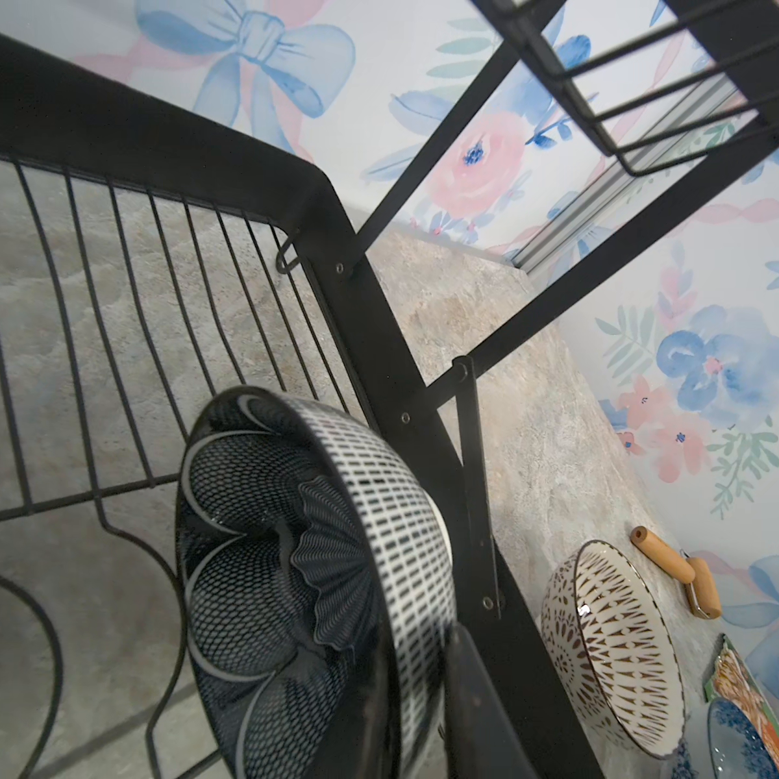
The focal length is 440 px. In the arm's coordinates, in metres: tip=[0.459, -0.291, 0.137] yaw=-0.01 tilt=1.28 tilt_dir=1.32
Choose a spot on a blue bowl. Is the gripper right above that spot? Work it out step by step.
Blue bowl: at (741, 738)
Going straight down, the gripper lands at: (315, 681)
Offset right in the picture ≈ 0.384 m
Offset up in the picture ≈ 0.014 m, after correcting for the viewing angle (in raw pixels, the point is below the landing spot)
Picture right, in the arm's axes = (cos(yaw), sin(yaw)) = (cos(-0.01), sin(-0.01)) = (1.000, -0.010)
Picture up, in the arm's axes = (-sin(yaw), cos(yaw)) = (0.010, 1.000)
Move = offset right × picture right + offset up × picture up = 0.384 × (1.000, -0.010) + 0.014 × (0.010, 1.000) = (0.384, 0.010) m
New position = tip + move = (0.459, -0.291) + (0.384, 0.010) = (0.843, -0.281) m
Distance to move = √(0.384² + 0.010²) = 0.384 m
Lined up (within 0.02 m)? 0.384 ≥ 0.02, so no
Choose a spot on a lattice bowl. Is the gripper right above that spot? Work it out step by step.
Lattice bowl: at (609, 648)
Going straight down, the gripper lands at: (315, 681)
Offset right in the picture ≈ 0.255 m
Offset up in the picture ≈ 0.057 m
Picture right, in the arm's axes = (cos(yaw), sin(yaw)) = (cos(-0.01), sin(-0.01)) = (1.000, -0.010)
Picture up, in the arm's axes = (-sin(yaw), cos(yaw)) = (0.010, 1.000)
Move = offset right × picture right + offset up × picture up = 0.255 × (1.000, -0.010) + 0.057 × (0.010, 1.000) = (0.256, 0.054) m
New position = tip + move = (0.459, -0.291) + (0.256, 0.054) = (0.715, -0.237) m
Distance to move = √(0.256² + 0.054²) = 0.262 m
Lined up (within 0.02 m)? 0.262 ≥ 0.02, so no
